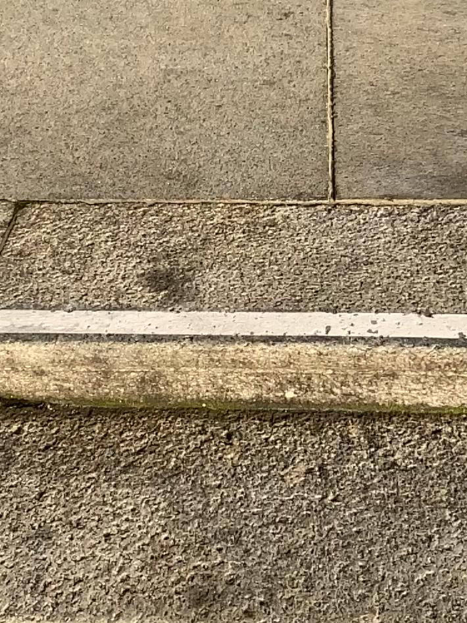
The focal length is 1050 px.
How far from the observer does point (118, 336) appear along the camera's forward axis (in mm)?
1314

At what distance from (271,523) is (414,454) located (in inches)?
8.2

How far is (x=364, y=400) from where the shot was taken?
4.46 feet

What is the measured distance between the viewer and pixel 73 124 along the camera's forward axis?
5.82 ft

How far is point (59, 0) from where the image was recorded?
7.46 ft

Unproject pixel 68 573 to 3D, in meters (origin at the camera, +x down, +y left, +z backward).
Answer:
(0.29, 0.19, -1.19)

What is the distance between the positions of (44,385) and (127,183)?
0.39 meters

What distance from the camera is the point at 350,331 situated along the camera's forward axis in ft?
4.24

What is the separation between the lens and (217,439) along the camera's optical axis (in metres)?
1.34

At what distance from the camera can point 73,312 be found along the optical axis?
1.33 m

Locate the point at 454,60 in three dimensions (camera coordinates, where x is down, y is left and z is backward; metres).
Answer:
(-0.47, -0.41, -1.92)

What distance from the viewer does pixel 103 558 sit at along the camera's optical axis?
1.21 m

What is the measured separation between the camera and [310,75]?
1.89 meters

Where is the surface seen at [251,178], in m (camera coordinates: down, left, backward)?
(-0.20, -0.03, -1.60)
